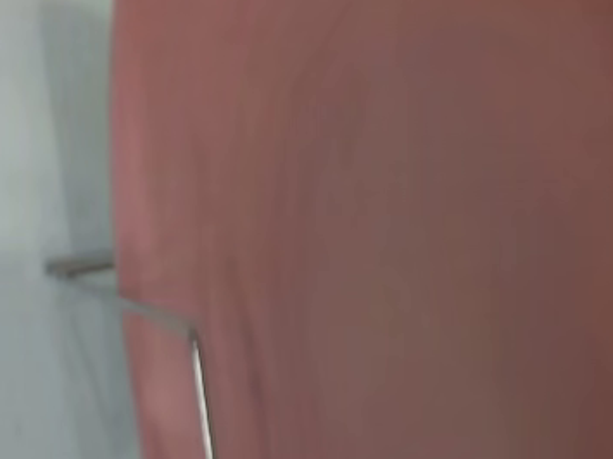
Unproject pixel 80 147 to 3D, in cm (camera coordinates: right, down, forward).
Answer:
(-6.2, -2.2, 29.6)

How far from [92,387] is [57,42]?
0.095 metres

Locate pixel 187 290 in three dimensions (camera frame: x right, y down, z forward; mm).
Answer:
(-30, 15, 263)

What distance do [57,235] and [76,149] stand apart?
0.024 m

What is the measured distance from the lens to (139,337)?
0.912 feet

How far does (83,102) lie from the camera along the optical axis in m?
0.297

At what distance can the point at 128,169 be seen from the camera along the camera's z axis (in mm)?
265

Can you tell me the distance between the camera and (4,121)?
11.35 inches

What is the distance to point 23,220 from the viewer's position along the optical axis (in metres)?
0.288

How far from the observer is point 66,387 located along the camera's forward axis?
28.9 cm

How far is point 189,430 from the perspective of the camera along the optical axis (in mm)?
271

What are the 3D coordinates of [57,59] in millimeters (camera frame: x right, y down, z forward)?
(-67, -46, 295)

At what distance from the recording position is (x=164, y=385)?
0.274m

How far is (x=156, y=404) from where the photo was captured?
0.276m
